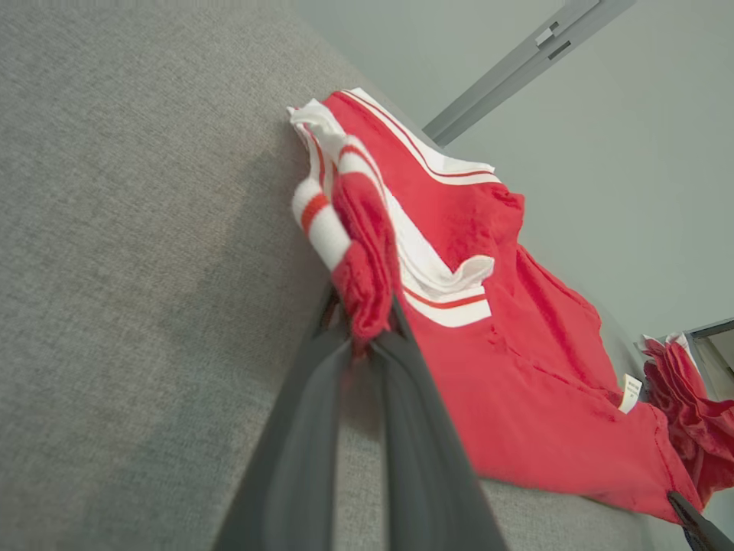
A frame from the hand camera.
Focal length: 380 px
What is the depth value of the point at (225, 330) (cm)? 13.6 cm
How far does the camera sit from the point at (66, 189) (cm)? 11.6 cm
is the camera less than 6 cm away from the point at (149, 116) No
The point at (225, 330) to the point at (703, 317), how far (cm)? 127.4 cm
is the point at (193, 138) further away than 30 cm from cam No
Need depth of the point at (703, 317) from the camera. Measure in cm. 99.6 cm
